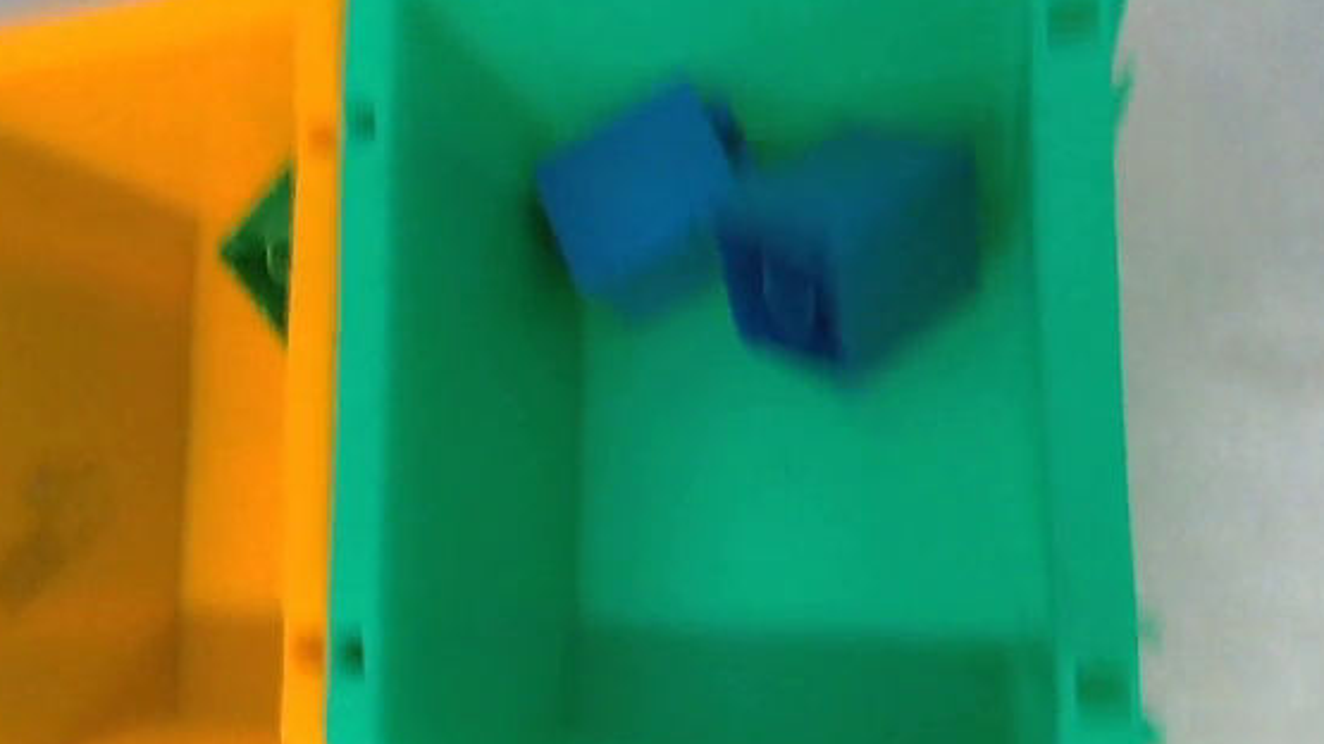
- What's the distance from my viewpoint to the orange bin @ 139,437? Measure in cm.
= 25
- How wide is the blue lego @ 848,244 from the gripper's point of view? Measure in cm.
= 5
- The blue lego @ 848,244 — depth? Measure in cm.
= 17
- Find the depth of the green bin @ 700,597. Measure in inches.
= 8
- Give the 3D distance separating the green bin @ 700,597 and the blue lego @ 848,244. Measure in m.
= 0.09
